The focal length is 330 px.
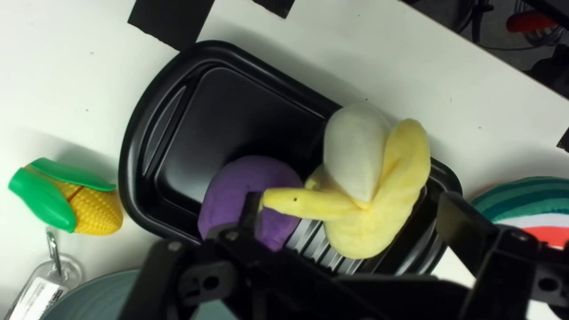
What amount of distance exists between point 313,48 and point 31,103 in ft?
0.723

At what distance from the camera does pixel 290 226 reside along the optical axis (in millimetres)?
225

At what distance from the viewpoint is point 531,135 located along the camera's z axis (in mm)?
258

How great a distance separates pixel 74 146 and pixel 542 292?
30.3cm

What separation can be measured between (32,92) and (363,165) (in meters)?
0.254

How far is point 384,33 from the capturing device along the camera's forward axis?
9.41 inches

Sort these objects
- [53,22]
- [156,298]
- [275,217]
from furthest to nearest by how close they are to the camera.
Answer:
[53,22] > [275,217] > [156,298]

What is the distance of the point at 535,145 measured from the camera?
0.853 feet

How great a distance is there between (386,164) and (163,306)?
0.127 m

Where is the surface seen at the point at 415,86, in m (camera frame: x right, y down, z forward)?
(0.099, -0.056, 0.248)

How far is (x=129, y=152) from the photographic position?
241 millimetres

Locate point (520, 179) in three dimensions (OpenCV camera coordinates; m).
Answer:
(0.186, 0.015, 0.259)

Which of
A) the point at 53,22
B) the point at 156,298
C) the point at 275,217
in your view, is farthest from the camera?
the point at 53,22

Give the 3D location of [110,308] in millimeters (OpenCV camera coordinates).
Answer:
(-156, 132, 291)

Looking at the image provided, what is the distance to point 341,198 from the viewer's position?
173mm

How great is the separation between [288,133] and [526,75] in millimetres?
186

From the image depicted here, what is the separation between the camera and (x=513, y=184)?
24.9 centimetres

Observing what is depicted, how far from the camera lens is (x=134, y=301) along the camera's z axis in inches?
3.36

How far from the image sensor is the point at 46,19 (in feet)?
0.780

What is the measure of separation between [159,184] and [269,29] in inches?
5.86

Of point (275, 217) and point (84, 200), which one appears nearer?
point (275, 217)

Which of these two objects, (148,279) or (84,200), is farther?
(84,200)

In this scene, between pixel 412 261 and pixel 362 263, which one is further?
pixel 362 263
